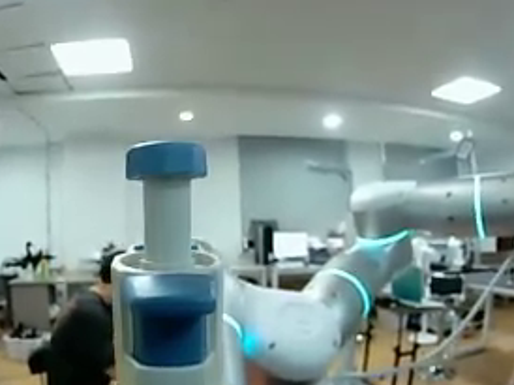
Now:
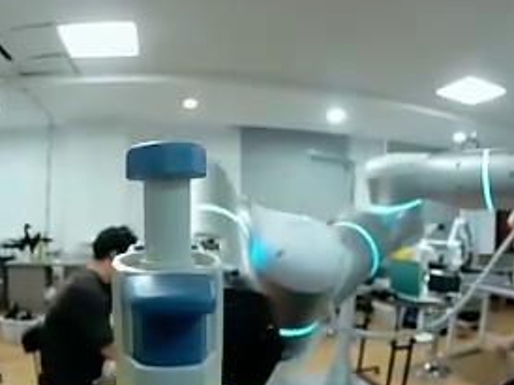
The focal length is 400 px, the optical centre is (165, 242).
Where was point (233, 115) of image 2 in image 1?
[230, 125]
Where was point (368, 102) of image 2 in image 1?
[364, 106]
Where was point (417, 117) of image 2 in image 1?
[413, 118]
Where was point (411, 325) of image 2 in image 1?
[415, 328]
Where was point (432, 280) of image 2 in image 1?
[434, 283]
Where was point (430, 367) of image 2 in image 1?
[435, 369]
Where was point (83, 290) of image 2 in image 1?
[87, 311]
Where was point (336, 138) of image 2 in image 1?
[334, 144]
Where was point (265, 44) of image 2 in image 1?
[258, 54]
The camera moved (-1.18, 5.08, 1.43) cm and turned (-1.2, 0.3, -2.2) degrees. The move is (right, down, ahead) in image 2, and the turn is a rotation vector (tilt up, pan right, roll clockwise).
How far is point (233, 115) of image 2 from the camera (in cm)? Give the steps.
Same point in image 1: (230, 125)
Lens distortion: too large to triangulate
Depth by eye: about 486.8 cm
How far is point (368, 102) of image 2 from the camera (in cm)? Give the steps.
Same point in image 1: (364, 106)
Lens distortion: too large to triangulate
Depth by eye: about 384.5 cm
